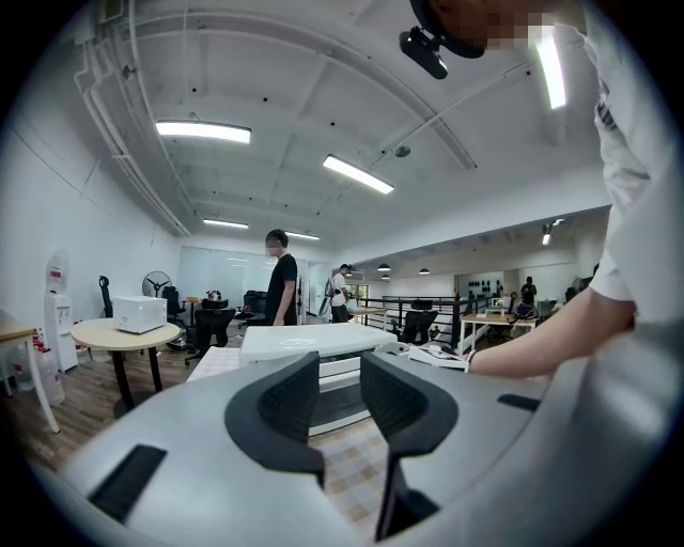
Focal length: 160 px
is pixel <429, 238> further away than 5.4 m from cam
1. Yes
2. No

2

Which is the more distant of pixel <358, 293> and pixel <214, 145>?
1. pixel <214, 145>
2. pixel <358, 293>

2

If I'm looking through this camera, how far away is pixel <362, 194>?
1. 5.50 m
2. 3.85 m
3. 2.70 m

2

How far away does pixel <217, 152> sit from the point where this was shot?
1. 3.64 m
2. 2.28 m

2

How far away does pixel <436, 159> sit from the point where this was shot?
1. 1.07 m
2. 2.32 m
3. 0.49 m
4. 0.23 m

2

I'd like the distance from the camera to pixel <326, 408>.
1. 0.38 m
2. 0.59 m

1

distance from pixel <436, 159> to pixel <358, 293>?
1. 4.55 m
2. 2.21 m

1

